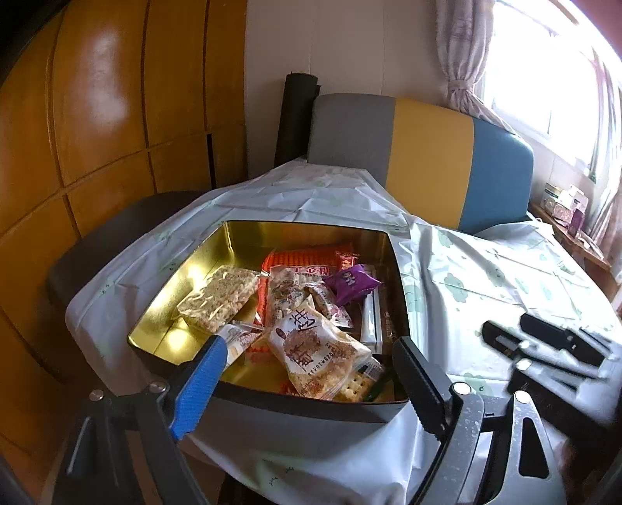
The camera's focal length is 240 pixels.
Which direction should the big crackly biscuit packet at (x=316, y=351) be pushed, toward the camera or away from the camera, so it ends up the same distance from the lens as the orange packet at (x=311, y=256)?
away from the camera
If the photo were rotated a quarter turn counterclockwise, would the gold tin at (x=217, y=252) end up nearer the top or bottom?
bottom
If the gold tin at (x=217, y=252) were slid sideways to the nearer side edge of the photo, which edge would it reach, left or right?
left
